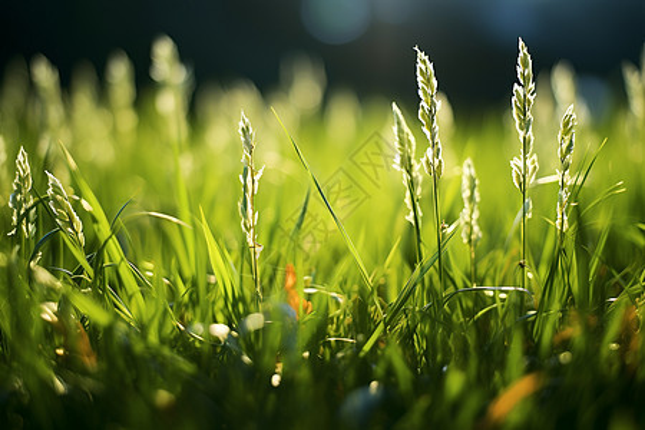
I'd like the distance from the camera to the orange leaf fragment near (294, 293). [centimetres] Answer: 39.3 cm
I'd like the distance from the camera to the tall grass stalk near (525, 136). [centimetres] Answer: 34.7 cm
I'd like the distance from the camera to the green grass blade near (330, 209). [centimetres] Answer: 35.4 cm
